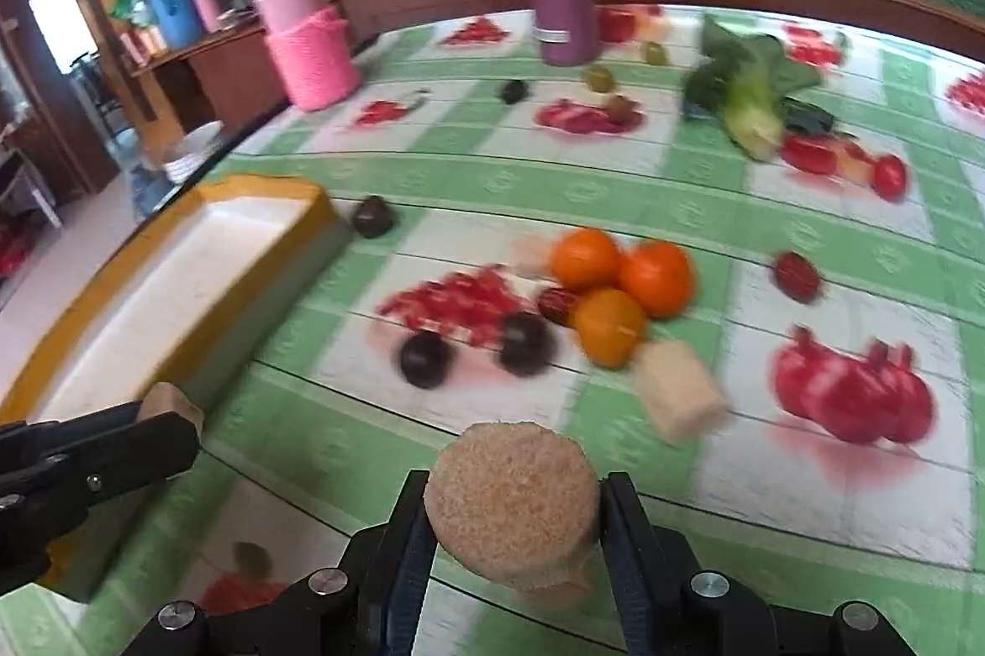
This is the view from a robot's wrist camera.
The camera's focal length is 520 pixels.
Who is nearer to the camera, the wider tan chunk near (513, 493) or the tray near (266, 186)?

The wider tan chunk is nearer the lens.

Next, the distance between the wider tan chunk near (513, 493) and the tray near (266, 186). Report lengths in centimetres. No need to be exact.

That's roughly 31 cm.

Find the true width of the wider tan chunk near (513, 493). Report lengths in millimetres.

That'd be about 36 mm.

